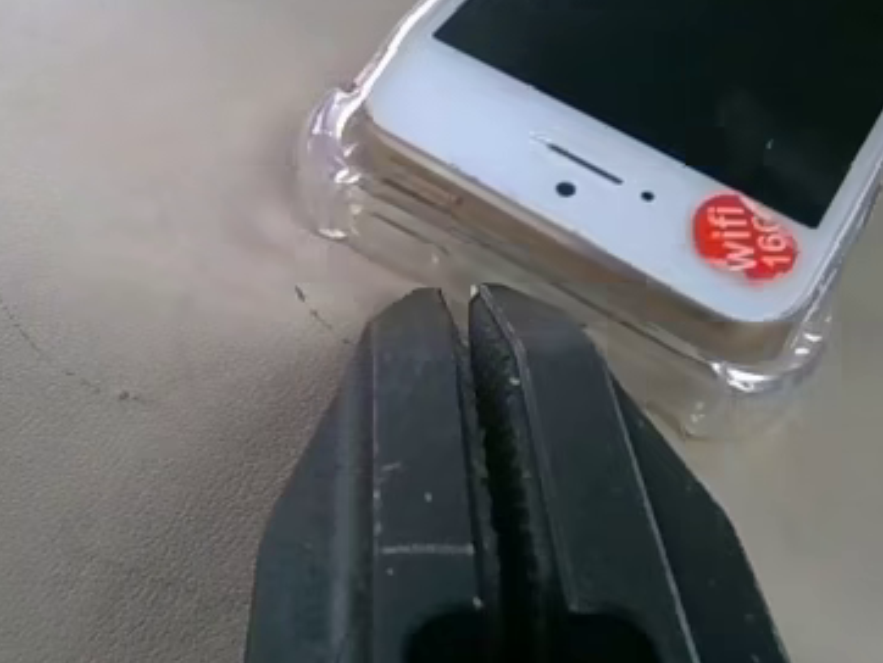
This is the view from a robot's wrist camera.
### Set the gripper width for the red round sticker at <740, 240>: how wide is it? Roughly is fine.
Just about 11 mm.

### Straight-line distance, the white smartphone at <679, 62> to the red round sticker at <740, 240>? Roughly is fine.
Around 27 mm.

